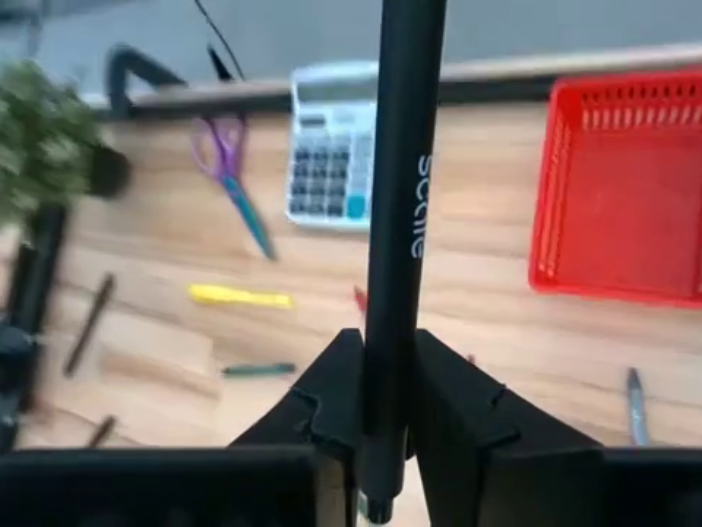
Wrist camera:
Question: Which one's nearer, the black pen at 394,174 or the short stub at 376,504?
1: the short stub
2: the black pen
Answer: 2

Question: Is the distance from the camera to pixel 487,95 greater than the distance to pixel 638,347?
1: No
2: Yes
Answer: 2

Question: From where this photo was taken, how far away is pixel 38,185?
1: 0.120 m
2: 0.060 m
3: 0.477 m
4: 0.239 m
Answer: 3

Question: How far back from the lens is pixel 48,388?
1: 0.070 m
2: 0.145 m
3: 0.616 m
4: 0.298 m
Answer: 3

